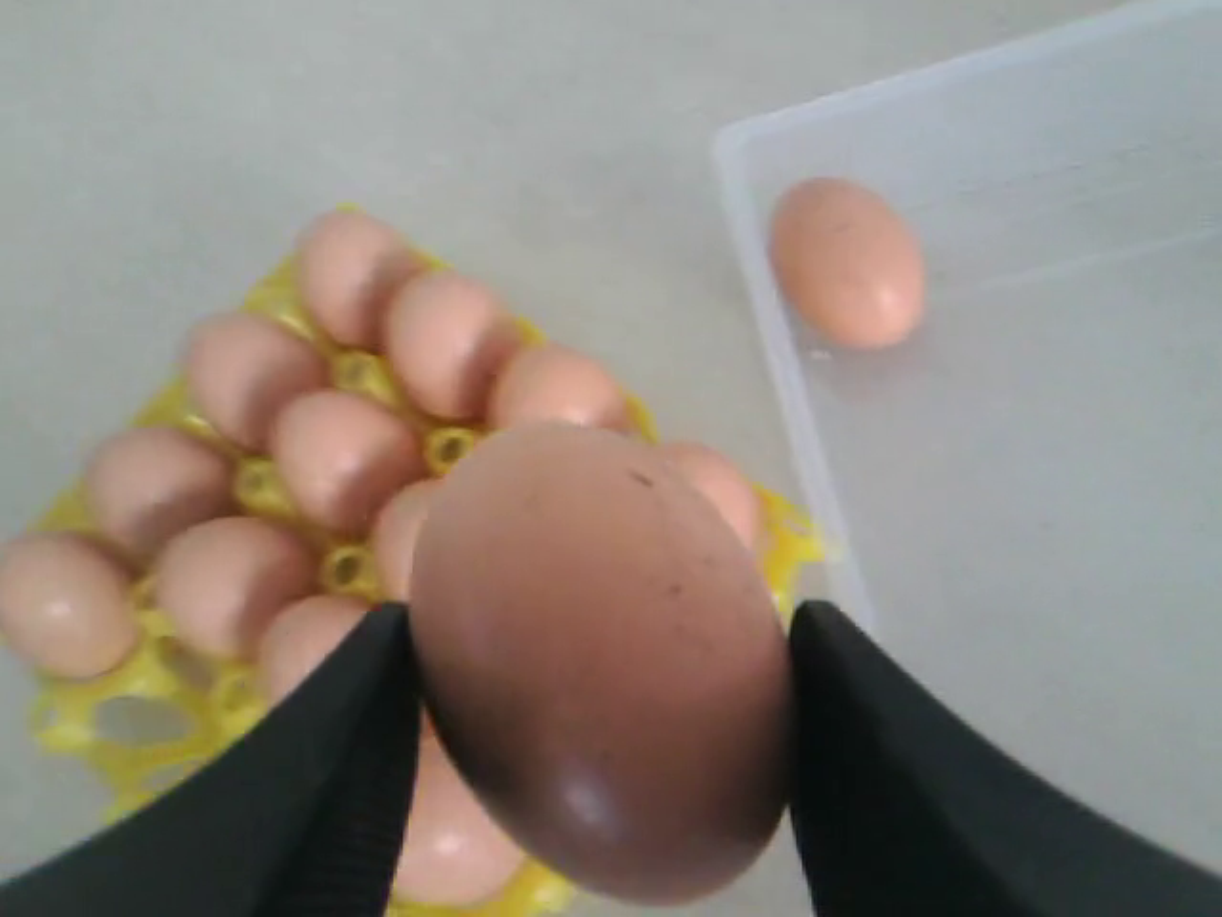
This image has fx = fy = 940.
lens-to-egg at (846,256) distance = 0.293 m
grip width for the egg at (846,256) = 0.047 m
